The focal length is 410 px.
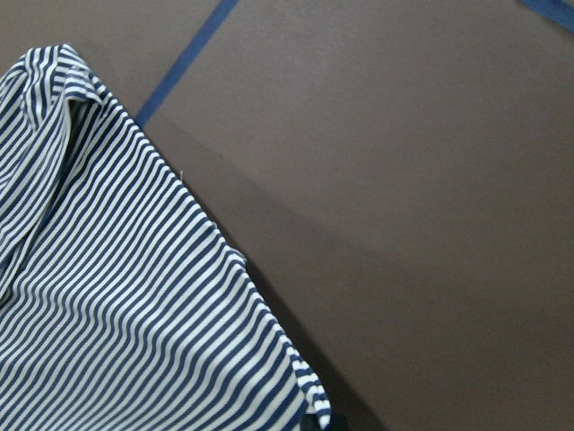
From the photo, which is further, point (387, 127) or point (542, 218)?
point (387, 127)

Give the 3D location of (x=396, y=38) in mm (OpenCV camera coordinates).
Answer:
(55, -89, 209)

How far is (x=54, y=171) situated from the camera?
0.263 meters

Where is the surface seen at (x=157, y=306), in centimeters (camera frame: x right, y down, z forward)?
(-7.4, 5.2, 23.5)

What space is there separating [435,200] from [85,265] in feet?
0.697

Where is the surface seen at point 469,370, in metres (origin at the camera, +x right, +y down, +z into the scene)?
(0.082, 0.071, 0.188)

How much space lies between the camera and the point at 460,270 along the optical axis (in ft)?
0.630

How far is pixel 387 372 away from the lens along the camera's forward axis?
7.85 inches

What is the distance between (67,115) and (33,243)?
8.9 cm

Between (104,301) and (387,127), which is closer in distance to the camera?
(387,127)

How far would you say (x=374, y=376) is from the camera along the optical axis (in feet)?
0.660

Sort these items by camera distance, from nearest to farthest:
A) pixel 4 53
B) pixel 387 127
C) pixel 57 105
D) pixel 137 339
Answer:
pixel 387 127 < pixel 137 339 < pixel 57 105 < pixel 4 53

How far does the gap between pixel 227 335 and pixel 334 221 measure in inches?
3.15

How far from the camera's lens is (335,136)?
0.216 metres

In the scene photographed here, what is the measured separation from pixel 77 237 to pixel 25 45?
0.489 ft

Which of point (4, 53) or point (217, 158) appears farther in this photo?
point (4, 53)

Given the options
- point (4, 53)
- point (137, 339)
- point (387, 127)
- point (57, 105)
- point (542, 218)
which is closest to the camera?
point (542, 218)

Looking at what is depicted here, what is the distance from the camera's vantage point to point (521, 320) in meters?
0.183

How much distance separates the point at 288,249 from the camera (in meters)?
0.220

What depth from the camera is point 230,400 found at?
0.680 feet

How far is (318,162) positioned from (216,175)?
0.198 ft

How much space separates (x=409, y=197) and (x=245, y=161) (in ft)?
0.298

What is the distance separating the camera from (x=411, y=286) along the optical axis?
7.82 inches
